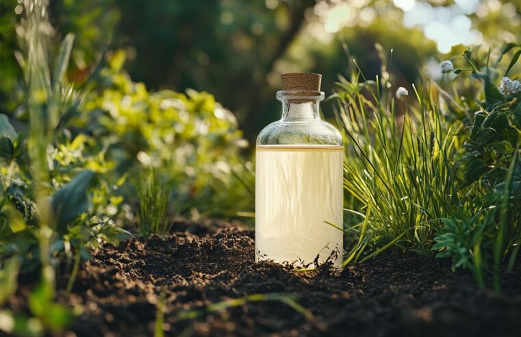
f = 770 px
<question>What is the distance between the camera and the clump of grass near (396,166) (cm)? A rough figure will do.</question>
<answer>78 cm</answer>
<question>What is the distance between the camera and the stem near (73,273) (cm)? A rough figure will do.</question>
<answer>62 cm</answer>
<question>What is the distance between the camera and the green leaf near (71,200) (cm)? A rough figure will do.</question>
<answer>65 cm</answer>
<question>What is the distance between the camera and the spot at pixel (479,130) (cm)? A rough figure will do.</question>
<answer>72 cm</answer>
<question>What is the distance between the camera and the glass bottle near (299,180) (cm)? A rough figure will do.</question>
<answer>74 cm</answer>
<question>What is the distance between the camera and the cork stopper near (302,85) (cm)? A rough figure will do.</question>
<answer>76 cm</answer>
